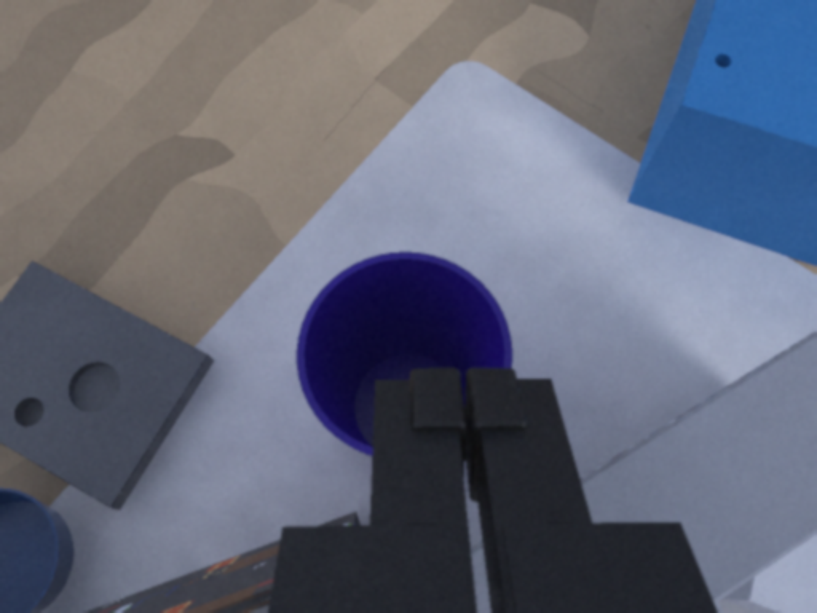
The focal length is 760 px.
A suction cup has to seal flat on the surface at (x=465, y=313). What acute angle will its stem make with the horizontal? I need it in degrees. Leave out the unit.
6
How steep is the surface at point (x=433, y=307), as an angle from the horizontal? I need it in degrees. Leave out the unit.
84
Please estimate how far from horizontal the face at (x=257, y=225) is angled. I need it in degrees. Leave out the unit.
0
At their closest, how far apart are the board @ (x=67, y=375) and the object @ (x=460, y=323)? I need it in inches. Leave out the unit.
2
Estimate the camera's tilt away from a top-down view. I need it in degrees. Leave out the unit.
19
